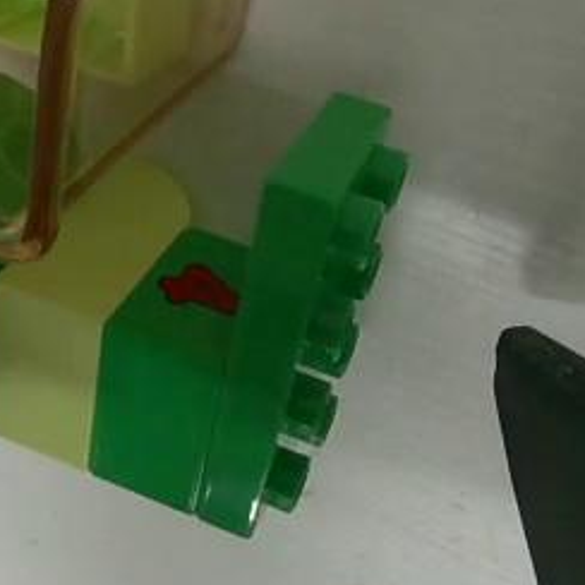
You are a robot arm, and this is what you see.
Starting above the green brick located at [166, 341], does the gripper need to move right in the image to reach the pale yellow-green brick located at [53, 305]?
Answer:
No.
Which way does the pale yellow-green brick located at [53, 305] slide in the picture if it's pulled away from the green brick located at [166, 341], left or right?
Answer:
Left.
